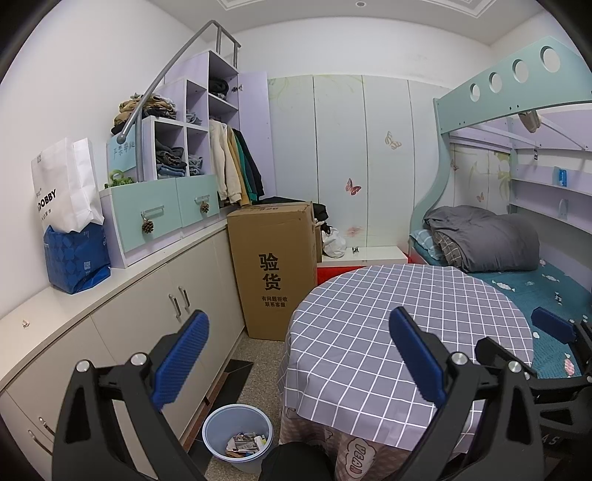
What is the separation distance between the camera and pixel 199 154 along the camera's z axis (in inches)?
47.68

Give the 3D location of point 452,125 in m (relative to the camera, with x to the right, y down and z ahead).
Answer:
(1.133, -0.890, 1.205)

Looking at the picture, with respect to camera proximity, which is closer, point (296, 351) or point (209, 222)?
point (296, 351)

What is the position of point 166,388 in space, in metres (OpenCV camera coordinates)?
(-0.048, 0.052, 0.061)

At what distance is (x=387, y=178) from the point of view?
65.27 inches

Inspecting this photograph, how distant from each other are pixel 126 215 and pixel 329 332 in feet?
2.511

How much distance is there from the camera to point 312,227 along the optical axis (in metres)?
1.322

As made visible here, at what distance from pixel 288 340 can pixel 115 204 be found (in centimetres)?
70.8

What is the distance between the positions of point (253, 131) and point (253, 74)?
0.529 meters

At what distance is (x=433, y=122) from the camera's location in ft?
4.717

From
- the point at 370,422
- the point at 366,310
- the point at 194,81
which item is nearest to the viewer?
the point at 370,422

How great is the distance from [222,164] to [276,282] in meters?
0.764

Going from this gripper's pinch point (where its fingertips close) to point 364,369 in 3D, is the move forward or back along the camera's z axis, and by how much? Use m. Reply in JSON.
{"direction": "forward", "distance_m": 0.185}

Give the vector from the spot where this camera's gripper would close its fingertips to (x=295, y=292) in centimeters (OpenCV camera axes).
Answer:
(-1.2, 22.3, 113.9)

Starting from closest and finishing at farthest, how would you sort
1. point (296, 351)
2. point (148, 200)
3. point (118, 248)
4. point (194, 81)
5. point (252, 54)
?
point (296, 351) → point (118, 248) → point (148, 200) → point (194, 81) → point (252, 54)

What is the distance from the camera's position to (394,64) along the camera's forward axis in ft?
4.342

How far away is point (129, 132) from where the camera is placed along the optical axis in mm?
714

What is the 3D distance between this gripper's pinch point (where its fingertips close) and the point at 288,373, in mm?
298

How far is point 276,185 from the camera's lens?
179.3 cm

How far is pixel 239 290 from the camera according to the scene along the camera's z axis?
1319 mm

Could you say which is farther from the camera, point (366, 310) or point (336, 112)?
point (336, 112)

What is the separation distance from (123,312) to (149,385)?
2.214 feet

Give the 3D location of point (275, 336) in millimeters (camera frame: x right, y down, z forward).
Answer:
(-148, 579, 1385)

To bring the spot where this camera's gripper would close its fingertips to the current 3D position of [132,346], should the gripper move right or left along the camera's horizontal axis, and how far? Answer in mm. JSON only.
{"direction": "left", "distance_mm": 523}

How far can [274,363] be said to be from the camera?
1198 mm

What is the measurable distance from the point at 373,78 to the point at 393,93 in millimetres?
209

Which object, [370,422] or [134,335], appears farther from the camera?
[134,335]
